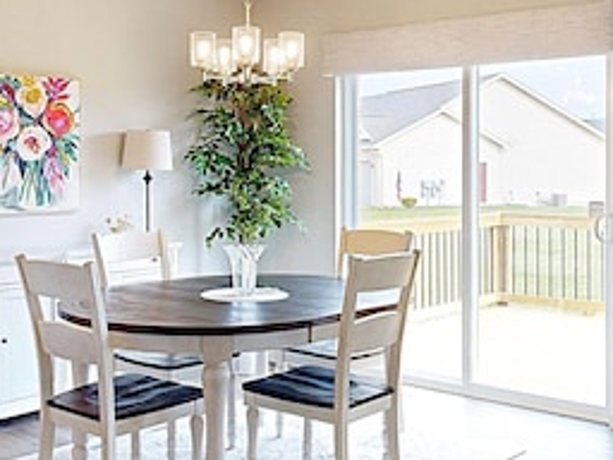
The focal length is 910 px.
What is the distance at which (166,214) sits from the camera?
5699mm

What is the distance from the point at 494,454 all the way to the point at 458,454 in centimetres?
16

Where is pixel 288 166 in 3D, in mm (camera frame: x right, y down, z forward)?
(-119, -410, 5831)

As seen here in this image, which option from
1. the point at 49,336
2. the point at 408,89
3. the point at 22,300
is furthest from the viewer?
the point at 408,89

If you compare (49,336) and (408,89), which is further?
(408,89)

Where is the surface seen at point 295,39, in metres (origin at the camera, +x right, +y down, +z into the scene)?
(-0.05, -0.79, 3.75)

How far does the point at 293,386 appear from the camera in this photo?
3.54 m

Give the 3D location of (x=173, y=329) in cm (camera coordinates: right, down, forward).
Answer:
(-45, 33, 308)

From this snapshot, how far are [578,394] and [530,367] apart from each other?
1.03ft

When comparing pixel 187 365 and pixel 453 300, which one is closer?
pixel 187 365

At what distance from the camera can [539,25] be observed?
472cm

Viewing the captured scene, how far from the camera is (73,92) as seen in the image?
200 inches

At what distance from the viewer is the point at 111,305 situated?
351 centimetres

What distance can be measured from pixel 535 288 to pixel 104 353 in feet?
9.18

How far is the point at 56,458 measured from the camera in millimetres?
4093

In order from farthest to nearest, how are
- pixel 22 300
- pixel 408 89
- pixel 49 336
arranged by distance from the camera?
pixel 408 89, pixel 22 300, pixel 49 336

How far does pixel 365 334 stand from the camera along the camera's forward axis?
11.2 feet

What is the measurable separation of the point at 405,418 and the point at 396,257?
1.66m

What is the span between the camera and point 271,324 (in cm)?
319

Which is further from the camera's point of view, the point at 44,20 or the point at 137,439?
the point at 44,20

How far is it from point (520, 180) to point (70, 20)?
269 centimetres

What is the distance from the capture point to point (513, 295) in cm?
522

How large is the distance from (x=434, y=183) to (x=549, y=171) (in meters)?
0.73
